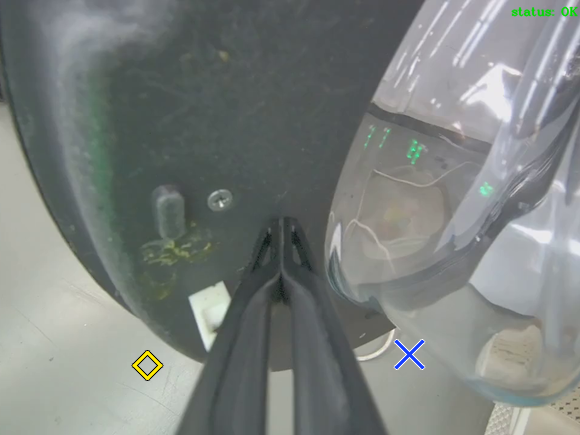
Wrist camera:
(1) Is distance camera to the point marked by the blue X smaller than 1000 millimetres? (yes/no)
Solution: Yes
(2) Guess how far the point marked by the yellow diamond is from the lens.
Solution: 579 millimetres
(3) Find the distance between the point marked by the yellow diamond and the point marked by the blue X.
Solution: 508 millimetres
